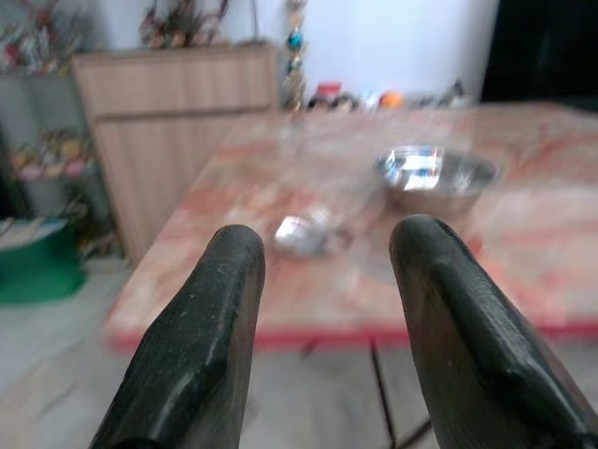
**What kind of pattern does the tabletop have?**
It has a blotchy, marble-like pattern in pinkish red and cream.

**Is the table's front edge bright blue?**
No, it's pinkish red.

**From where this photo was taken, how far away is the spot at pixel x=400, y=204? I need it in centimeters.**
44.6 centimeters

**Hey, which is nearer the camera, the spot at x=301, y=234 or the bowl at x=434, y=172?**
The spot at x=301, y=234

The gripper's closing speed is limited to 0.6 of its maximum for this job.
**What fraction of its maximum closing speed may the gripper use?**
The gripper may use up to 0.6 of its maximum closing speed.

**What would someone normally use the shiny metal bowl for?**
It is normally used to hold, mix or serve food.

